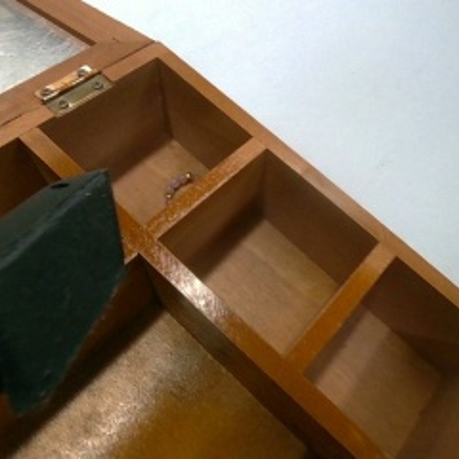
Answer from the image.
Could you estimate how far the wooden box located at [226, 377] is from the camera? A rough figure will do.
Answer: 17 centimeters.
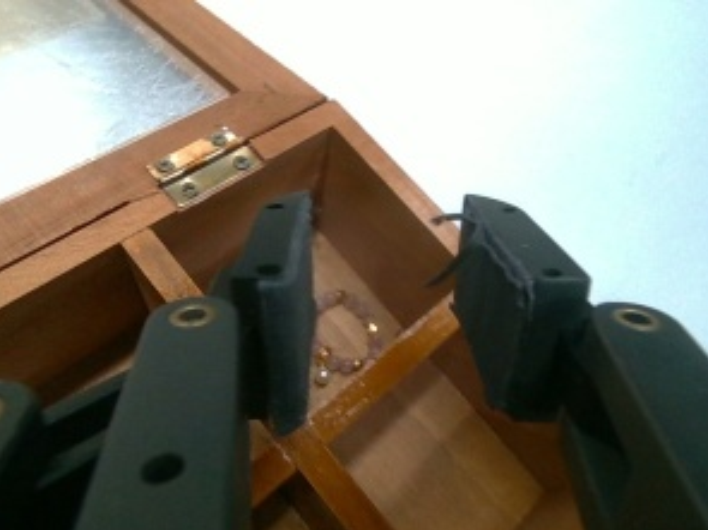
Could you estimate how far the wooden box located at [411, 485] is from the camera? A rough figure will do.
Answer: 16 centimeters.
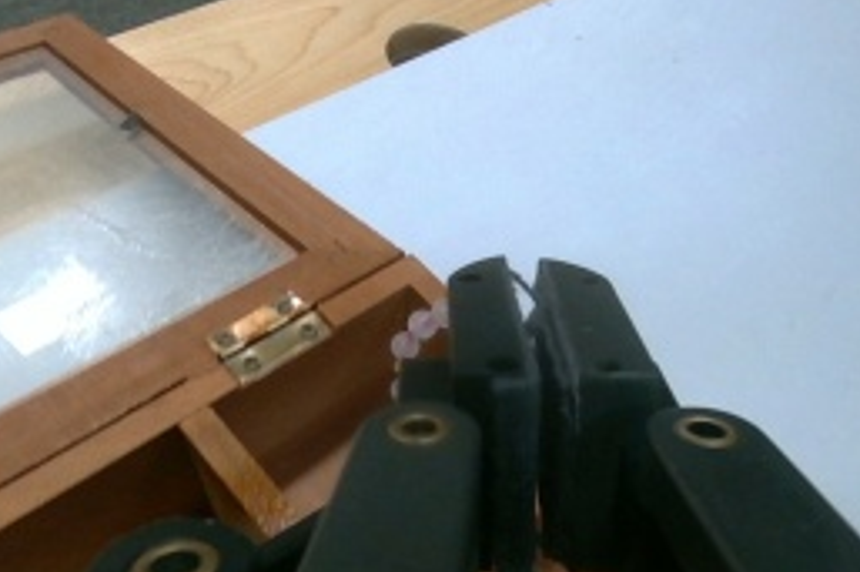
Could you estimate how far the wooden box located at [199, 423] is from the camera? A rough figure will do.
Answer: 15 centimeters.
